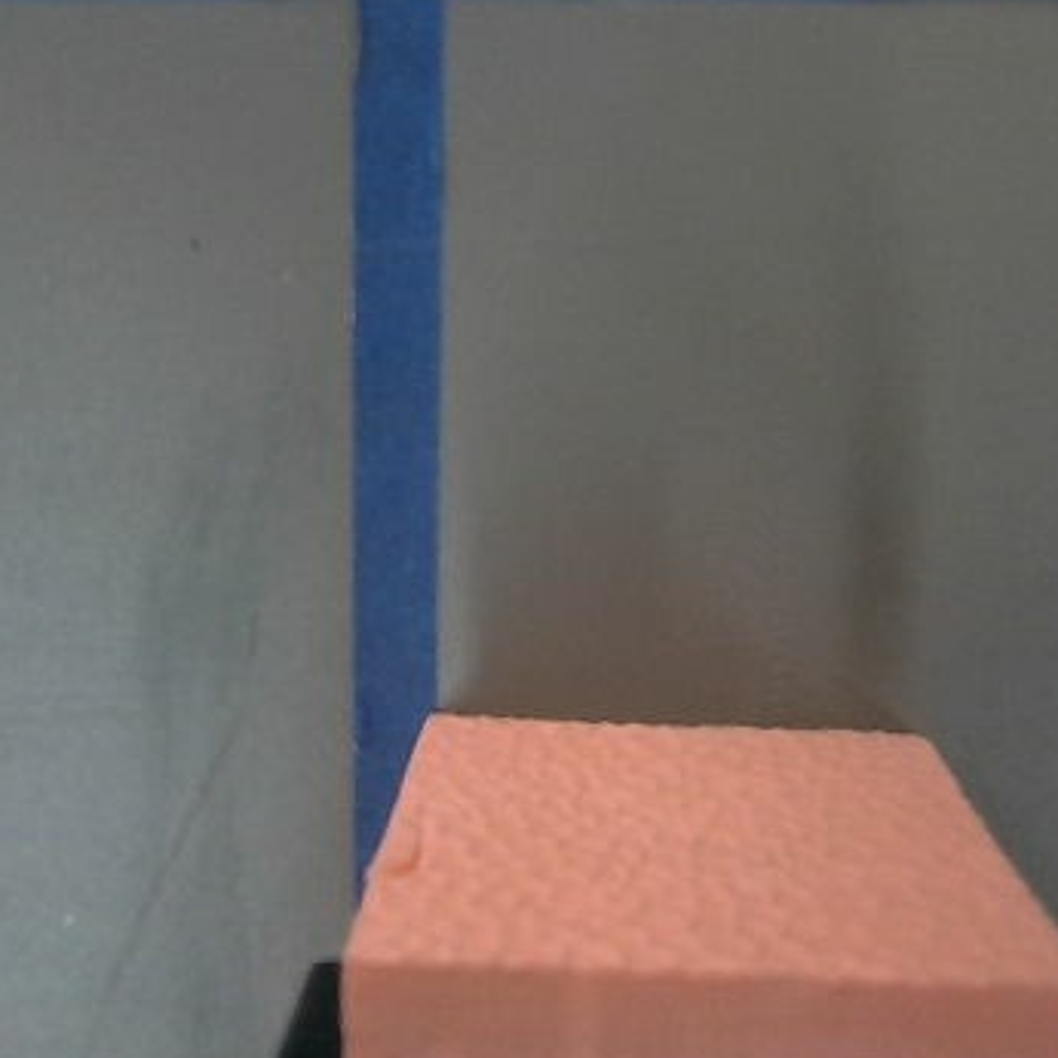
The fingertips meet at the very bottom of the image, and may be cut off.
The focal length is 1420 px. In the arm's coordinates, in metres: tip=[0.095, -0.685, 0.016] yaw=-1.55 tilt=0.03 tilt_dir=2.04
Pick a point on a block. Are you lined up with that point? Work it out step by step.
Block: pixel (691, 985)
Going straight down, the gripper lands at: (667, 972)
Gap right in the picture ≈ 0.000 m
Gap up in the picture ≈ 0.028 m
Picture right, in the arm's axes = (cos(yaw), sin(yaw)) = (cos(-1.55), sin(-1.55)) = (0.021, -1.000)
Picture up, in the arm's axes = (-sin(yaw), cos(yaw)) = (1.000, 0.021)
Move = gap right × picture right + gap up × picture up = 0.000 × (0.021, -1.000) + 0.028 × (1.000, 0.021) = (0.028, 0.001) m
New position = tip + move = (0.095, -0.685) + (0.028, 0.001) = (0.123, -0.684) m
Distance to move = √(0.028² + 0.001²) = 0.028 m
Lined up (within 0.02 m)? 0.028 ≥ 0.02, so no
